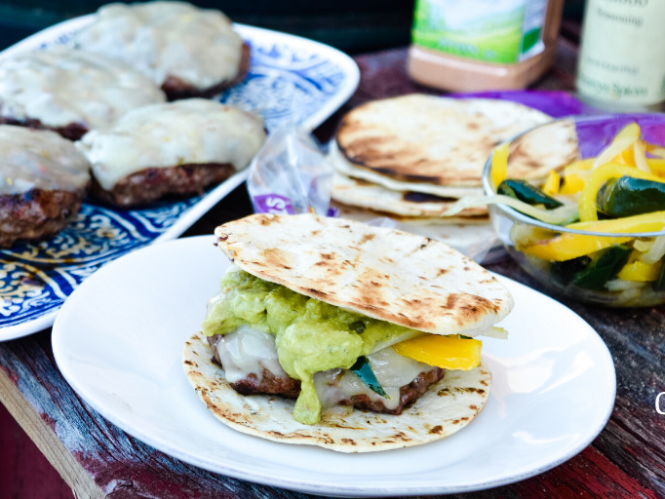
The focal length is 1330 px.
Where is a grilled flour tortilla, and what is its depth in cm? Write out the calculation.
Location: (342, 331)
Endpoints: (196, 334), (489, 331)
Apparent span = sqrt((489 - 196)**2 + (334 - 331)**2) = 293 px
True span ~ 13.6 cm
Distance = focal length * true span / apparent span = 1330 * 13.6 / 293 = 61.7 cm
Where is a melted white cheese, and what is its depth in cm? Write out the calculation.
Location: (330, 381)
Endpoints: (215, 347), (429, 369)
Apparent span = sqrt((429 - 215)**2 + (369 - 347)**2) = 215 px
True span ~ 10.0 cm
Distance = focal length * true span / apparent span = 1330 * 10.0 / 215 = 61.9 cm
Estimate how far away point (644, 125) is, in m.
0.800
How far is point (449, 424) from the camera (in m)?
0.599
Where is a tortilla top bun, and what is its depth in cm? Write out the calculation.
Location: (370, 272)
Endpoints: (215, 230), (511, 307)
Apparent span = sqrt((511 - 215)**2 + (307 - 230)**2) = 306 px
True span ~ 14.2 cm
Distance = focal length * true span / apparent span = 1330 * 14.2 / 306 = 61.7 cm
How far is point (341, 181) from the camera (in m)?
0.829
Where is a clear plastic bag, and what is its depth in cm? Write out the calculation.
Location: (308, 192)
Endpoints: (253, 162), (494, 253)
Apparent span = sqrt((494 - 253)**2 + (253 - 162)**2) = 258 px
True span ~ 15.9 cm
Distance = focal length * true span / apparent span = 1330 * 15.9 / 258 = 82.0 cm
